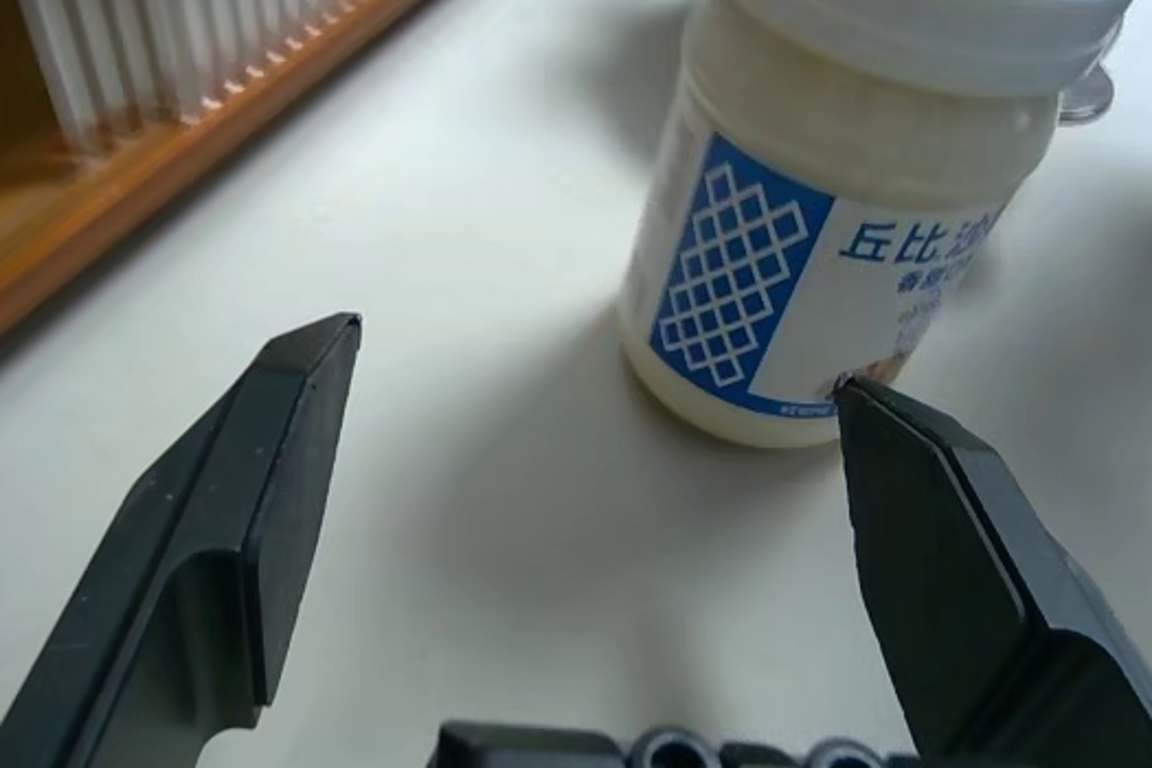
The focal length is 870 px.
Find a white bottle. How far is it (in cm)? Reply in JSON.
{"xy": [891, 31], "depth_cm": 11.0}
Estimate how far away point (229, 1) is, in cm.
19.5
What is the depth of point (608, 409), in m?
0.170
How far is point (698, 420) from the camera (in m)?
0.162
